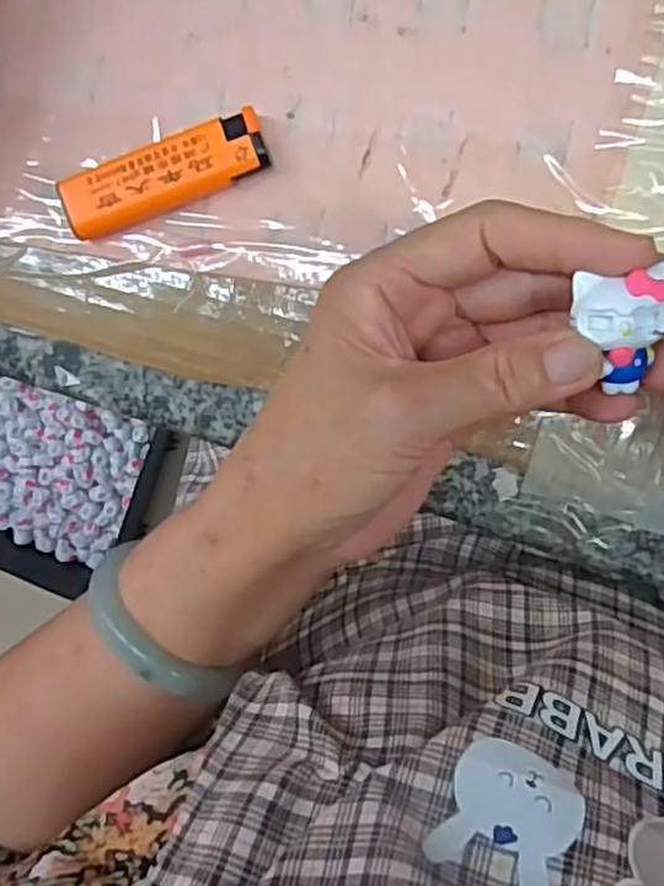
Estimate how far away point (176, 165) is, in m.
0.29
